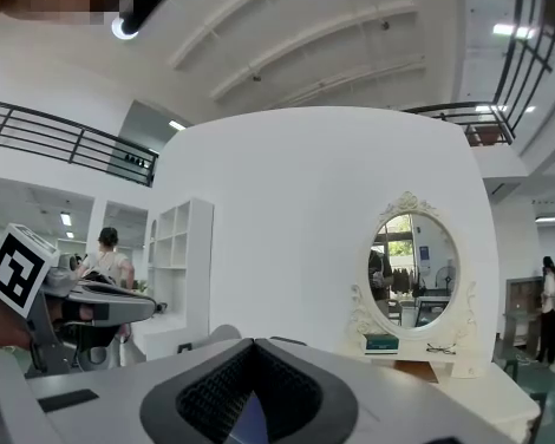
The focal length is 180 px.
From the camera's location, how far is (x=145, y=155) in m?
3.25

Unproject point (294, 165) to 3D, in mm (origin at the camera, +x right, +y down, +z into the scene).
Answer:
(127, -411, 1304)

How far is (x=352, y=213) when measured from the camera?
1006mm

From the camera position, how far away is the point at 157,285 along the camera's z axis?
1.58m

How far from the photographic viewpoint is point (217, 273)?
144.7 cm

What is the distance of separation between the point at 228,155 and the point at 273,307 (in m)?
1.51

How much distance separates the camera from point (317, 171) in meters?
1.20

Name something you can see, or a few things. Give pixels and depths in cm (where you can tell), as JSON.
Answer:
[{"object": "curved white wall", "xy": [285, 217], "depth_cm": 123.7}, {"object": "oval mirror", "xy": [416, 271]}]

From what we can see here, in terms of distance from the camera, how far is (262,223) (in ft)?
4.35

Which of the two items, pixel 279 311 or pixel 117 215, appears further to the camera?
pixel 117 215

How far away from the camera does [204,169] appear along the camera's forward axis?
1953 mm

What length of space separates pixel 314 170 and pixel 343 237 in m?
0.50

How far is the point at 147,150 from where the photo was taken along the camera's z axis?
10.385ft

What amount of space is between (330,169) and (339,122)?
393mm

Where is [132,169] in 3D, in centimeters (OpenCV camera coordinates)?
(-292.4, -119.7, 298.5)

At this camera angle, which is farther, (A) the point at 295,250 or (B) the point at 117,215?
(B) the point at 117,215

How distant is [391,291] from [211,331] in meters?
1.42

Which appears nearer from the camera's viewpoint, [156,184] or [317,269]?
[317,269]
